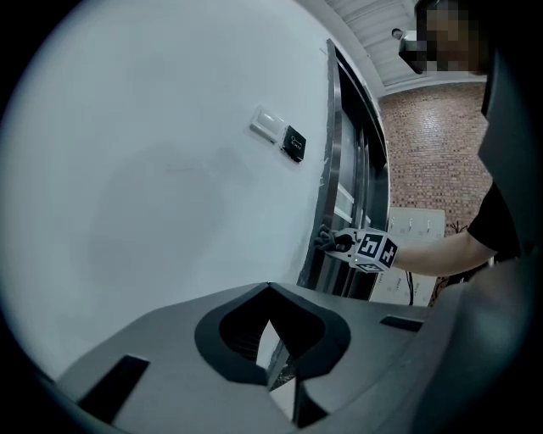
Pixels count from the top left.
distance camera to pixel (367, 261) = 8.9 in
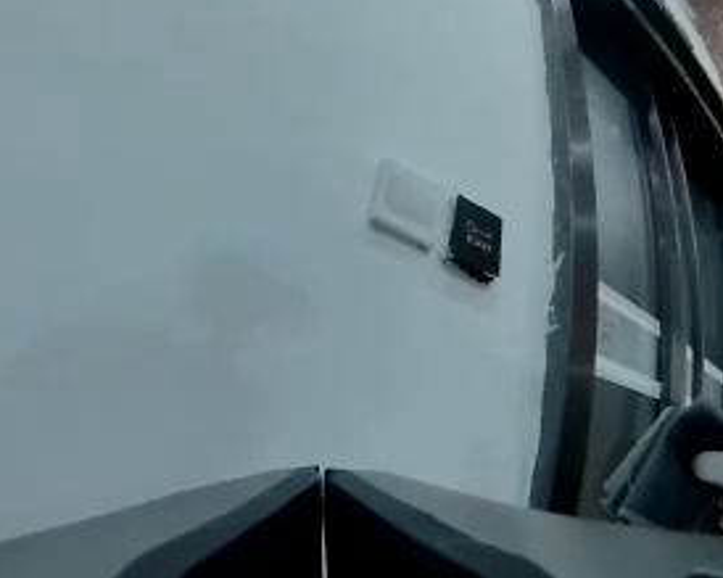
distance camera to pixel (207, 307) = 12.5 in
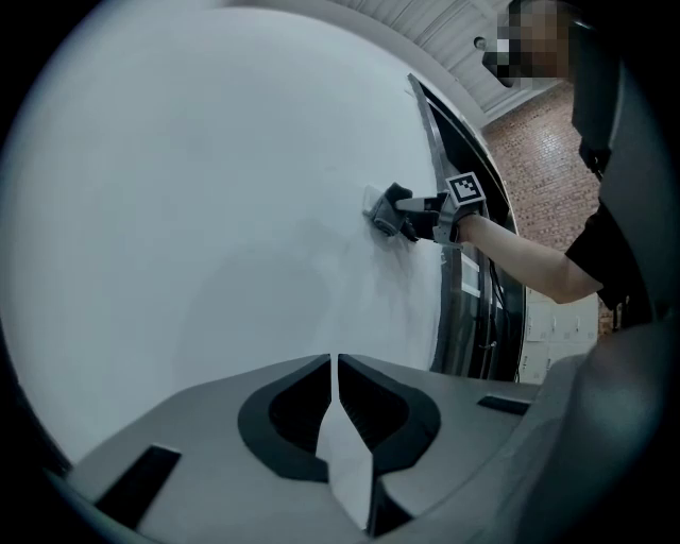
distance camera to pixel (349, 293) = 11.9 in
